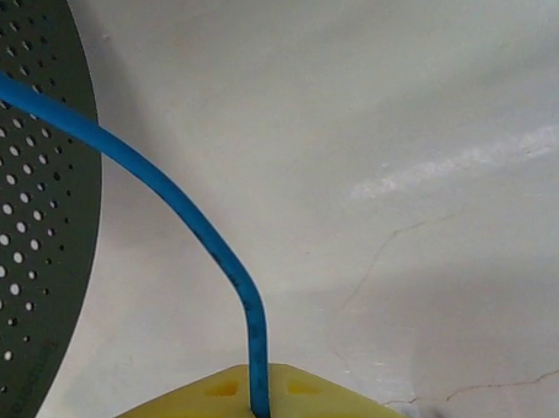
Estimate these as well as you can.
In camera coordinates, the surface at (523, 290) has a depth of 13.2 cm.
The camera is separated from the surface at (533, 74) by 10.0 cm.
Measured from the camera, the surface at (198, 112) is 13.4 cm away.
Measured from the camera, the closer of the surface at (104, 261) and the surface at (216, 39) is the surface at (216, 39).
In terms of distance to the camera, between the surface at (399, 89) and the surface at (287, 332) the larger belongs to the surface at (287, 332).
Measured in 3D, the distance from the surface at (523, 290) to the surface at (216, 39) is 10.4 cm.
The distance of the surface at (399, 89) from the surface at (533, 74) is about 2.7 cm.
